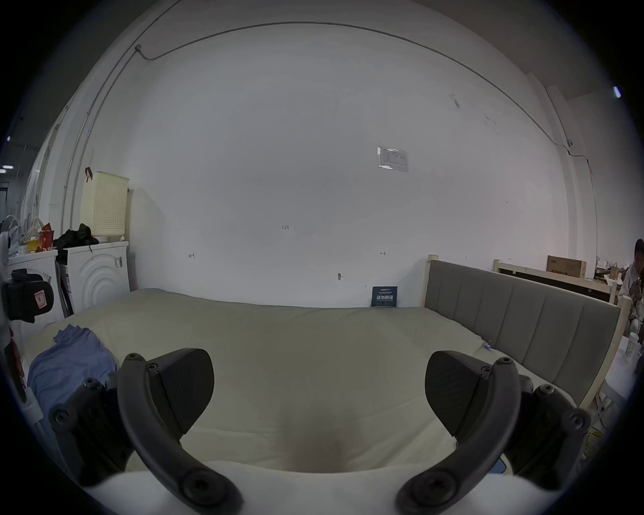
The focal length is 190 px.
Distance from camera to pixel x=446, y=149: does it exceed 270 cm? no
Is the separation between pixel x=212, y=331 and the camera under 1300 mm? yes
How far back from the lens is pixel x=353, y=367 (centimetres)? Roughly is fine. 53 cm from the camera.
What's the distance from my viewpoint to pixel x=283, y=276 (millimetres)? It's roughly 1127 mm from the lens.
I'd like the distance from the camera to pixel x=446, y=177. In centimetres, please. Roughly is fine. 115 cm or so.
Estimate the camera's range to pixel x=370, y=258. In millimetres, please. 1162 mm, roughly.
